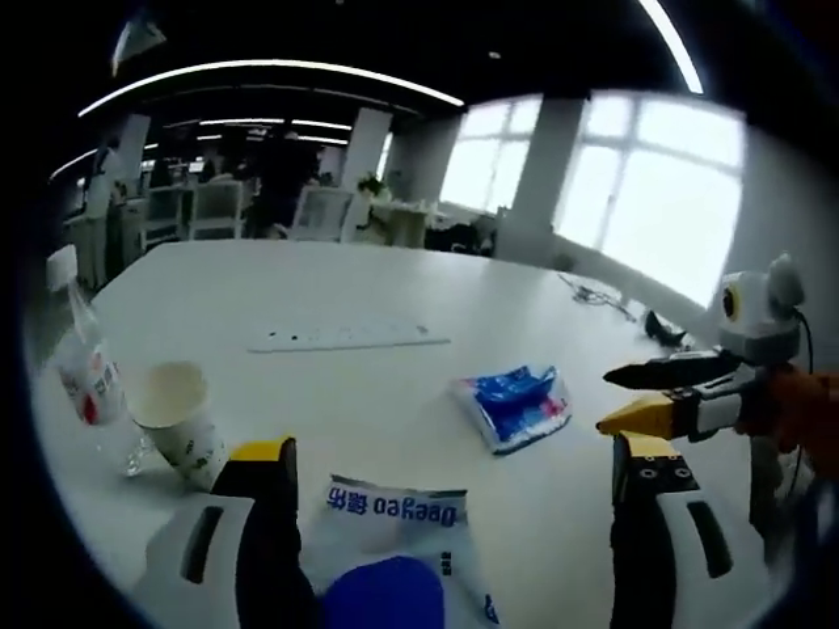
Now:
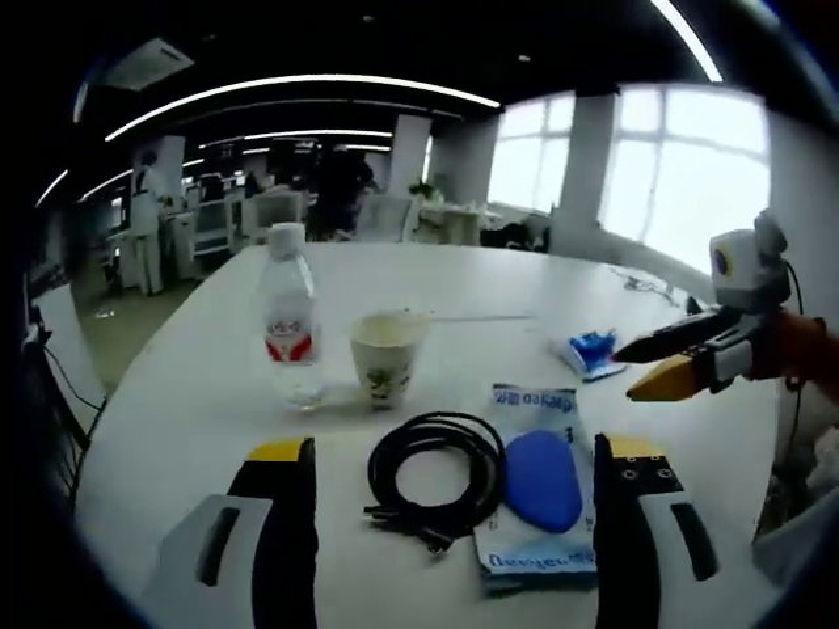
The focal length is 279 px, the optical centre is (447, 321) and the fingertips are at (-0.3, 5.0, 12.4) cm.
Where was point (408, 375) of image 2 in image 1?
[200, 457]
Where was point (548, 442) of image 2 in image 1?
[407, 577]
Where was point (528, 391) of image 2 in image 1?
[384, 492]
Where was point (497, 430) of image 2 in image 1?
[325, 553]
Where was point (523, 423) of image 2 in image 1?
[371, 544]
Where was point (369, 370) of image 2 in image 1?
[155, 444]
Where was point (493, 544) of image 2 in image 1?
out of view
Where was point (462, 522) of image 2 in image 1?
out of view
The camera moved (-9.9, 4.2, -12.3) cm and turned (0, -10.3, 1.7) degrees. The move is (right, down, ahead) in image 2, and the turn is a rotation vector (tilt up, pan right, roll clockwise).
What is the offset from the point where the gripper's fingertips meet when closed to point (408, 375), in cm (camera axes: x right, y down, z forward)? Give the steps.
Match in image 1: (200, 457)
Lens distortion: too large to triangulate
Depth by eye ~ 26.3 cm
Right of the camera ~ -3.8 cm
Down from the camera ~ 5.2 cm
Offset = (right, down, depth) - fingertips = (-3.8, 5.2, 26.3) - (-0.3, 5.0, 12.4) = (-3.5, 0.2, 13.9) cm
Between the fingers? no
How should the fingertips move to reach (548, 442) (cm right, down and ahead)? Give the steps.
Match in image 1: (407, 577)
Lens distortion: too large to triangulate
Depth by eye ~ 24.0 cm
Right of the camera ~ 9.8 cm
Down from the camera ~ 11.7 cm
Offset = (right, down, depth) - fingertips = (9.8, 11.7, 24.0) - (-0.3, 5.0, 12.4) = (10.1, 6.7, 11.6) cm
Between the fingers? no
